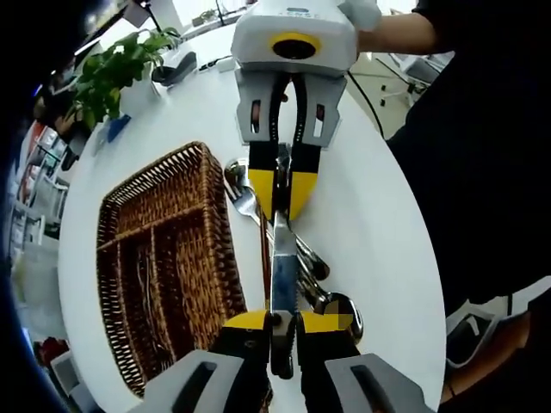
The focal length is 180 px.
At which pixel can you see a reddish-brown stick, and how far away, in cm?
(266,268), 19.3 cm

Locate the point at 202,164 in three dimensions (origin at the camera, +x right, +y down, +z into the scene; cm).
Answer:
(-9.3, -6.5, 18.2)

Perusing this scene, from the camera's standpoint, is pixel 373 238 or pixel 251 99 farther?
pixel 373 238

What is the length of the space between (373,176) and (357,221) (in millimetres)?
69

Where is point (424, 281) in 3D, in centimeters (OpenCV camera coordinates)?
(17.6, 7.5, 17.2)

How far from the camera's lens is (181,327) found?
16.4 centimetres

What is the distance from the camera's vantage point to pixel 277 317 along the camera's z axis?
10.3 centimetres

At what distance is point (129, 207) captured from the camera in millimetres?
238

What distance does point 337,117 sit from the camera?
0.12 meters

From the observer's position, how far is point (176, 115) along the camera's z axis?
305mm

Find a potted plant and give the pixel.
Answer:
[112,73]

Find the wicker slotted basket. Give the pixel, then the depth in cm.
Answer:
[219, 250], 16.8 cm

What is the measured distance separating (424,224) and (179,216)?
11.86 inches

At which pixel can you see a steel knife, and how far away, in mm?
[282, 280], 117 mm

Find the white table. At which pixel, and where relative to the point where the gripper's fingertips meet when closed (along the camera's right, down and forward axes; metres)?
[380, 215], offset (0.118, -0.059, 0.077)

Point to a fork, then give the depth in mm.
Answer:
[244, 203], 210 mm

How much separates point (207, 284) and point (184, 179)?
0.511ft

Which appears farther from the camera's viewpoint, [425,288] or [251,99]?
[425,288]

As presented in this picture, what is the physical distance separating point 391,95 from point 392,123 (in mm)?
413

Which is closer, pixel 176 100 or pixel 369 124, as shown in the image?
pixel 369 124

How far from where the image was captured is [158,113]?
0.33 m

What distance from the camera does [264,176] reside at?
0.14 meters

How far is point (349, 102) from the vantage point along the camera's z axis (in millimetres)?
260
